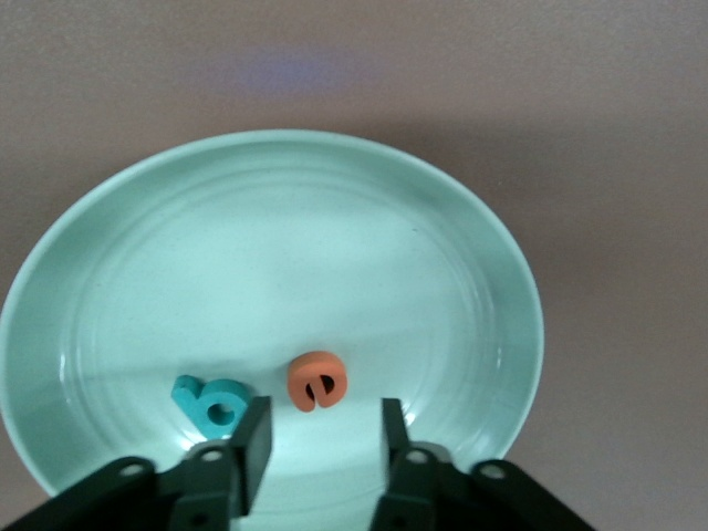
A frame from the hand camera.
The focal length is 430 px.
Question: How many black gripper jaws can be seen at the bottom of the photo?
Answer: Two jaws

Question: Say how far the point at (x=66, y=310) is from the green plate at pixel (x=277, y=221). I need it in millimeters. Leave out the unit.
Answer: 79

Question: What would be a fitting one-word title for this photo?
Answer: Letters

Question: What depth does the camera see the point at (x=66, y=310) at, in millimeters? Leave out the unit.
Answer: 148

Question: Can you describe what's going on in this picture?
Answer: A pale mint-green plate sits on a plain brownish surface, with two small letter-like pieces on it, one teal and one orange. The black jaws of a gripper reach in from the bottom edge of the view.

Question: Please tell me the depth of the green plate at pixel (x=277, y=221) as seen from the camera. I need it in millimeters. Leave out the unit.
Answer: 157

